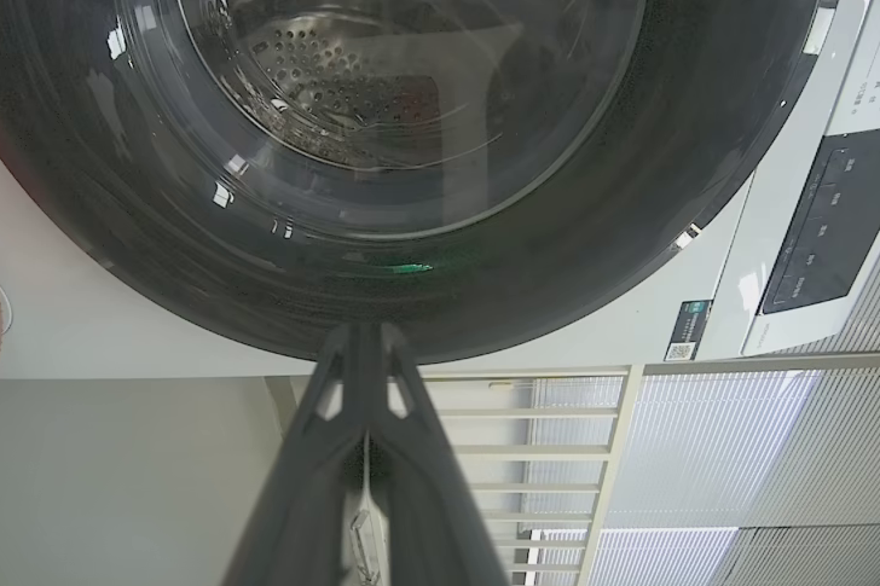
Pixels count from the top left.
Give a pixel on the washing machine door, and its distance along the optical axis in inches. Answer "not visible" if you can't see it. (389, 62), 15.4 in
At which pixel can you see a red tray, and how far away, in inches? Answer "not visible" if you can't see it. not visible
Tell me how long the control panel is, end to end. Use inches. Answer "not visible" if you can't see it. Roughly 5.9 in at its longest.
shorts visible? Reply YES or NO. NO
